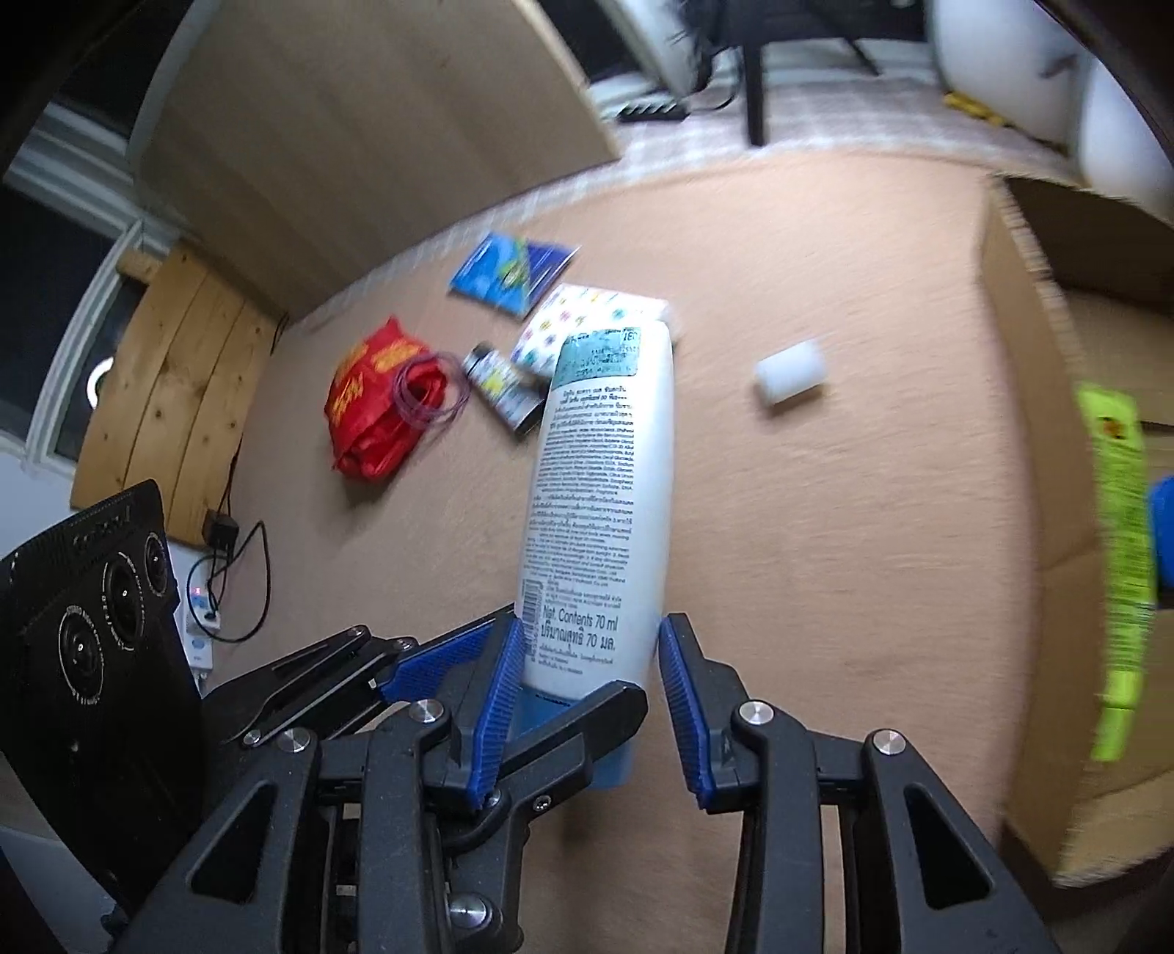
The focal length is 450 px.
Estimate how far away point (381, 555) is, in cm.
28.6
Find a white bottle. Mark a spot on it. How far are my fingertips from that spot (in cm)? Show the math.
Where the fingertips would meet: pixel (593, 633), depth: about 12.9 cm
White bottle: pixel (588, 607), depth: about 11.4 cm
Ahead = object depth - fingertip depth = 11.4 - 12.9 = -1.5 cm
Right of the fingertips: about -0.1 cm
Down from the fingertips: about -1.1 cm
Distance = sqrt(ahead^2 + right^2 + down^2) = sqrt((-1.5)^2 + (-0.1)^2 + (-1.1)^2) = 1.9 cm
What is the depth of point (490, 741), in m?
0.075
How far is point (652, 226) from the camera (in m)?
0.245
